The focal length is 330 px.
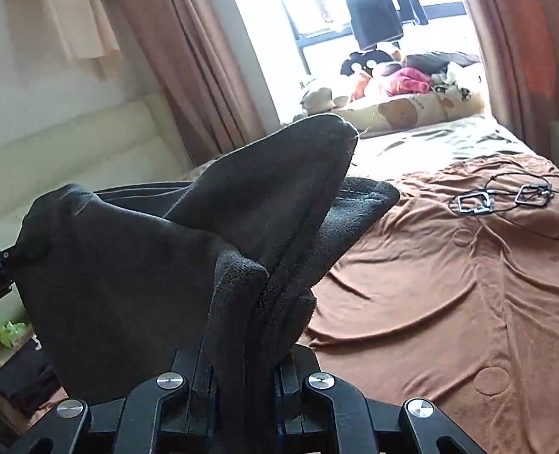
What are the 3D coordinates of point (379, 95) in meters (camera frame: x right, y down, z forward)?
(0.591, -0.758, 1.791)

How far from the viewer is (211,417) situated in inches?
2.88

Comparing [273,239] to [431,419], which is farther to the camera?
[273,239]

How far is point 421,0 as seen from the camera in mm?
1803

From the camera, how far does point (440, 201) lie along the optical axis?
2.602ft

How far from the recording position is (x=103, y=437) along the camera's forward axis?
0.195ft

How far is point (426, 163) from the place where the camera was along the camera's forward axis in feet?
3.71

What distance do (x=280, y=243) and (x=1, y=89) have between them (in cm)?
159.7

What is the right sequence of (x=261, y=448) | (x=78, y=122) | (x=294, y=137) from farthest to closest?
(x=78, y=122) → (x=294, y=137) → (x=261, y=448)

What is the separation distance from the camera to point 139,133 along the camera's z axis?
1.71 m

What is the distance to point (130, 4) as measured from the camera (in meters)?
1.61

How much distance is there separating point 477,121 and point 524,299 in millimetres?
1266

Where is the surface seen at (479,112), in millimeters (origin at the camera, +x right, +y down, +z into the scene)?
(1080, -611, 1501)

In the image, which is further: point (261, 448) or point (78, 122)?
point (78, 122)

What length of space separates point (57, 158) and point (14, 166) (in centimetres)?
22.1

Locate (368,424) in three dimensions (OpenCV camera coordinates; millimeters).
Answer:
(21, 45, 66)

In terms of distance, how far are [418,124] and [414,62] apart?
400mm

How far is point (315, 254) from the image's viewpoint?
104 mm

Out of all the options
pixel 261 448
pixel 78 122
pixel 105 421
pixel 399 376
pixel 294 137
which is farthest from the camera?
pixel 78 122

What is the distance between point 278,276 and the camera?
3.89 inches

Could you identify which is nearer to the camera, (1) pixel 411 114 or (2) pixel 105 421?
(2) pixel 105 421

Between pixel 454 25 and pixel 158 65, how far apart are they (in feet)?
6.83
